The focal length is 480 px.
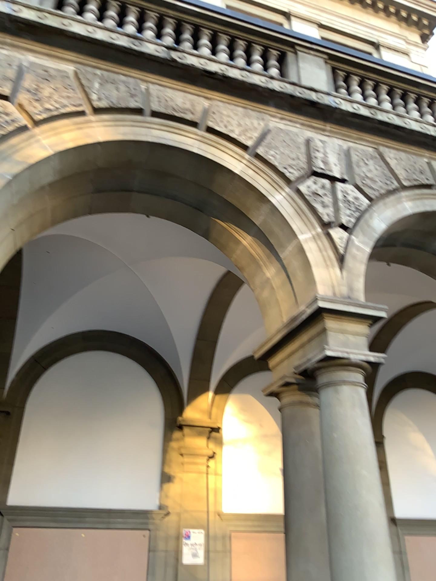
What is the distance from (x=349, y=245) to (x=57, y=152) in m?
2.54

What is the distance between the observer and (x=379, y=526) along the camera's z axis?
122 inches

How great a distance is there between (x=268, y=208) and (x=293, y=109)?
3.75 feet

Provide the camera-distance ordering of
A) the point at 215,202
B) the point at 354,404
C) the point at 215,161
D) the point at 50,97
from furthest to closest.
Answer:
the point at 215,202 > the point at 215,161 > the point at 50,97 > the point at 354,404

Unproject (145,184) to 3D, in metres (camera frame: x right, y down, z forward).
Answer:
(-0.68, -0.96, 4.59)

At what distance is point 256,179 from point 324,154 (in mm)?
821

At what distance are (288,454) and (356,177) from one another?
2605 mm

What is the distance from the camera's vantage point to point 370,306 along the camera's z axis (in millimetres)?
3805

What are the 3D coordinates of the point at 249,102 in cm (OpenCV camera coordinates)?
(31, -174, 460)

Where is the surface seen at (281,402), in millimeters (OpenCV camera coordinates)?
(568, 1033, 4250)

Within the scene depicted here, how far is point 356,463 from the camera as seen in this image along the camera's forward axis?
3289 millimetres

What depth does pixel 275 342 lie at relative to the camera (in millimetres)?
4508

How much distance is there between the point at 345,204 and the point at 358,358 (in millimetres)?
1512

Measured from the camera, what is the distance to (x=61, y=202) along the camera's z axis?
4379 millimetres

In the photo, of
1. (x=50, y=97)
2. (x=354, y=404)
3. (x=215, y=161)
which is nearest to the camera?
(x=354, y=404)

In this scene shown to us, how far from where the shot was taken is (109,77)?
415cm

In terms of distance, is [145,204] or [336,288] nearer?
[336,288]

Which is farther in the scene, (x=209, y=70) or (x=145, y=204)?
(x=145, y=204)

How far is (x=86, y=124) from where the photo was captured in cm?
387

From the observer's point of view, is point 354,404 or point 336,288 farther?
point 336,288

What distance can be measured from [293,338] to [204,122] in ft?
6.78

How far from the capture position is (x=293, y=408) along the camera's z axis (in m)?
4.11

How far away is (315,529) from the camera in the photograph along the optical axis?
3.48 metres
